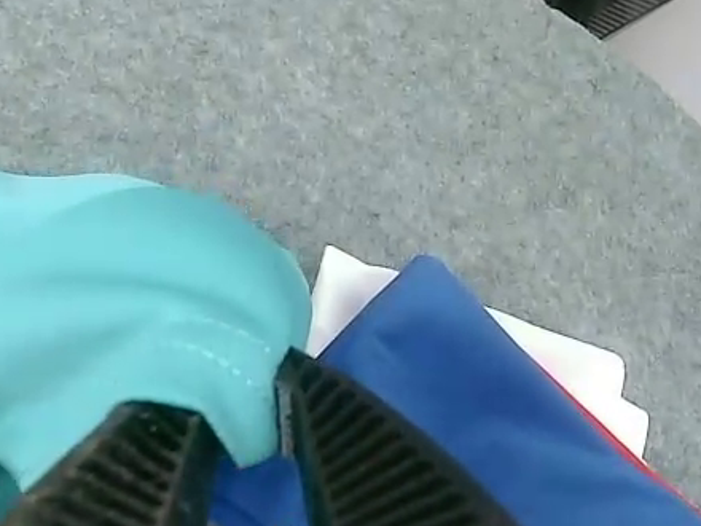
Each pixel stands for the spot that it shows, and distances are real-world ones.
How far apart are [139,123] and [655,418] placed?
28.8cm

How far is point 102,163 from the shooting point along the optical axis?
0.912 feet

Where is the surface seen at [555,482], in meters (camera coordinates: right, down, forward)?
(0.075, 0.081, 0.272)

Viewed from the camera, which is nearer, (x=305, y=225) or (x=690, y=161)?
(x=305, y=225)

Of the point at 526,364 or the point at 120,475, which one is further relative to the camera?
the point at 526,364

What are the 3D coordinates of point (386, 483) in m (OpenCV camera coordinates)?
(0.005, 0.030, 0.100)

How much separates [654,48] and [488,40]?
2.660ft

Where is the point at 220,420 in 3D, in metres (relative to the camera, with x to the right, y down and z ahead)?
(-0.022, 0.027, 0.121)

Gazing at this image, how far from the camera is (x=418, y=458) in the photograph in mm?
104

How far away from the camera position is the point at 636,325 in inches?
15.09

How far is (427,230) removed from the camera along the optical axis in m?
0.34

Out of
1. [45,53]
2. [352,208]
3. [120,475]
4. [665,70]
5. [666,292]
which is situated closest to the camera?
[120,475]

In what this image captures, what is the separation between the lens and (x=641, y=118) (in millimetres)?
415

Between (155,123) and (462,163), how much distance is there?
149 millimetres

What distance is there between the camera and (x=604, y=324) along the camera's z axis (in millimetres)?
374

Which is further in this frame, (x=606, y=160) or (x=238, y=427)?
(x=606, y=160)

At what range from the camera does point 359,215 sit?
0.33 metres

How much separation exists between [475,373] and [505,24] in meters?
0.20

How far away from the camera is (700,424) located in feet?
1.28

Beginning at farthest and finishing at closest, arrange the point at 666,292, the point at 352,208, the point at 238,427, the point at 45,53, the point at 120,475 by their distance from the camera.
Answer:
1. the point at 666,292
2. the point at 352,208
3. the point at 45,53
4. the point at 238,427
5. the point at 120,475

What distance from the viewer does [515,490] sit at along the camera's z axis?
270mm

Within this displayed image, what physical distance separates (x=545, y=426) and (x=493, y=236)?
0.10m
